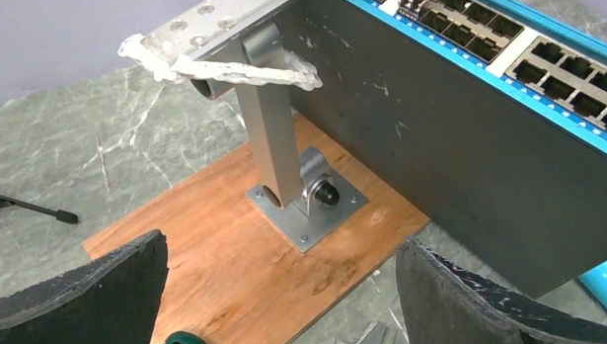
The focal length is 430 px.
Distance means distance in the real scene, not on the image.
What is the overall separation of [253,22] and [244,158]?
27.8 centimetres

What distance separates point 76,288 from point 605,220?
231mm

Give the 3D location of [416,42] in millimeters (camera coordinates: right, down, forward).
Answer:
(57, -65, 218)

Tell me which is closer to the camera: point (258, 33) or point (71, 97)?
point (258, 33)

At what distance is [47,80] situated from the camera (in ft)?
2.00

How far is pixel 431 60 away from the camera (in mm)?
220

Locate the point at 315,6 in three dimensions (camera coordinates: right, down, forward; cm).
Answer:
(0.7, -10.6, 27.7)

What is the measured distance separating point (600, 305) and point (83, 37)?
2.307 ft

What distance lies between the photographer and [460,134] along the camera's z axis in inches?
10.25

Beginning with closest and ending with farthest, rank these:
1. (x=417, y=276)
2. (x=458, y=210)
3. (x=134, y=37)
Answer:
(x=417, y=276), (x=134, y=37), (x=458, y=210)

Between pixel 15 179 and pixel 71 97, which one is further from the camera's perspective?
pixel 71 97

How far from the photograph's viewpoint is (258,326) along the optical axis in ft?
1.29

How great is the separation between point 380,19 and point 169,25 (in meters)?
0.12

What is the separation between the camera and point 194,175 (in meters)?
0.50

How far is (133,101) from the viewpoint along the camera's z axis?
59.9 cm

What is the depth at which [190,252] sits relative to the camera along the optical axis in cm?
43.9

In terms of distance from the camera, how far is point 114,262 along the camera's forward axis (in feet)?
0.35

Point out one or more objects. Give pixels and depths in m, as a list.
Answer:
- brown wooden board [208, 237]: 0.449 m
- blue-and-black network switch [474, 148]: 0.259 m
